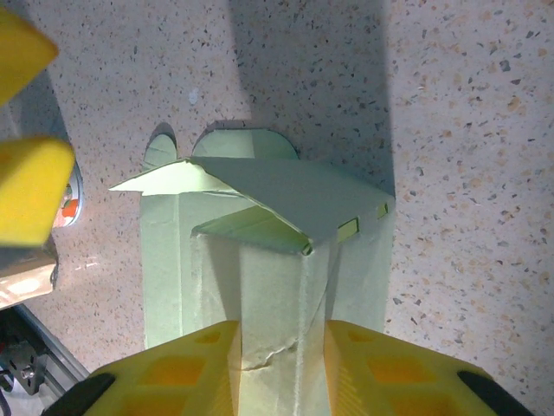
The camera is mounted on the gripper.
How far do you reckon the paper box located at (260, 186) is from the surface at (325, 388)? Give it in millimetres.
63 mm
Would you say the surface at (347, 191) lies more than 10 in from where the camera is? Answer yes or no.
no
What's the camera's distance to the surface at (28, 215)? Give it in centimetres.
10.6 cm
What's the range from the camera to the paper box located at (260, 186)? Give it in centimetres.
10.2 cm
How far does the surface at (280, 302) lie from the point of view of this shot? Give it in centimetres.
8.4 cm
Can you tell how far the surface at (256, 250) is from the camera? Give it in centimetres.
8.5 cm
